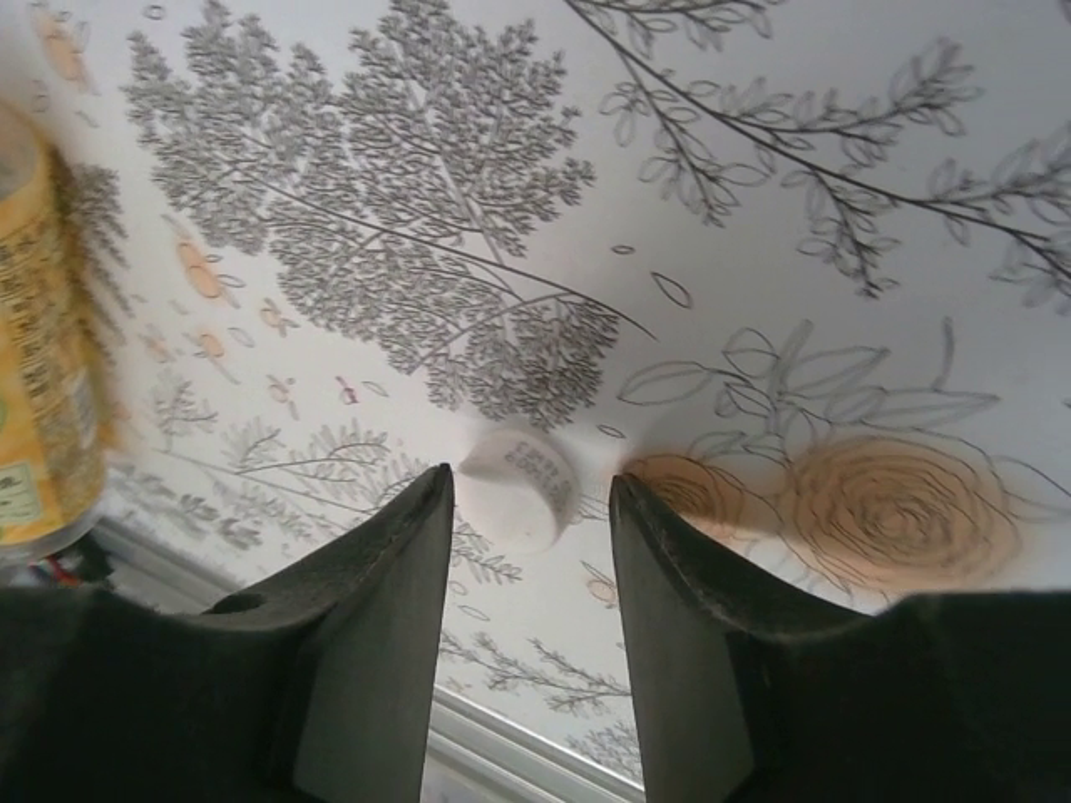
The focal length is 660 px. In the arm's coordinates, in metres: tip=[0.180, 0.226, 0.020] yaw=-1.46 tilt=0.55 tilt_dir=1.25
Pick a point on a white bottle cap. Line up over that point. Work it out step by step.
White bottle cap: at (521, 485)
Spot straight below the gripper: (531, 483)
Error right in the picture ≈ -0.001 m
Error up in the picture ≈ 0.001 m
Picture right, in the arm's axes = (cos(yaw), sin(yaw)) = (cos(-1.46), sin(-1.46)) = (0.111, -0.994)
Picture up, in the arm's axes = (-sin(yaw), cos(yaw)) = (0.994, 0.111)
Move = error right · picture right + error up · picture up = -0.001 · (0.111, -0.994) + 0.001 · (0.994, 0.111) = (0.001, 0.001) m
Goal = tip + move = (0.180, 0.226) + (0.001, 0.001) = (0.181, 0.227) m
Length of the move = √(0.001² + 0.001²) = 0.001 m
Lined up before the move (within 0.02 m)? 0.001 < 0.02, so yes
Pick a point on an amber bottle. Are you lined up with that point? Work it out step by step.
Amber bottle: at (40, 387)
Spot straight below the gripper: (531, 483)
Error right in the picture ≈ -0.162 m
Error up in the picture ≈ -0.015 m (measured in the arm's xy plane; from this camera angle, the point appears above the landing spot)
Picture right, in the arm's axes = (cos(yaw), sin(yaw)) = (cos(-1.46), sin(-1.46)) = (0.111, -0.994)
Picture up, in the arm's axes = (-sin(yaw), cos(yaw)) = (0.994, 0.111)
Move = error right · picture right + error up · picture up = -0.162 · (0.111, -0.994) + (-0.015) · (0.994, 0.111) = (-0.033, 0.159) m
Goal = tip + move = (0.180, 0.226) + (-0.033, 0.159) = (0.147, 0.385) m
Length of the move = √((-0.033)² + 0.159²) = 0.162 m
Lined up (within 0.02 m)? 0.162 ≥ 0.02, so no
